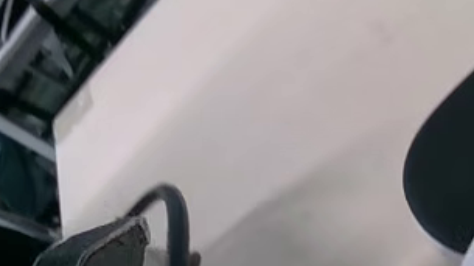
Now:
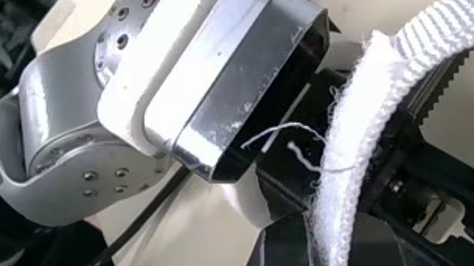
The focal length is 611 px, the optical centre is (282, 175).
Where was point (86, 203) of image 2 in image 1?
out of view
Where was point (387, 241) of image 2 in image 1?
on the gripper
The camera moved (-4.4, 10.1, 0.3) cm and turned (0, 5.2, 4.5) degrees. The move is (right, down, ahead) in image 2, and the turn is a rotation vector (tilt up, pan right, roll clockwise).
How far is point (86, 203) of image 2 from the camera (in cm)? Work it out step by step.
Same point in image 1: out of view, so can't triangulate
Estimated depth ≈ 24.3 cm
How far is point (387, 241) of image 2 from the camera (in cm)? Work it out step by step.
Same point in image 1: it moves with the camera, so can't triangulate
Estimated depth ≈ 8.0 cm
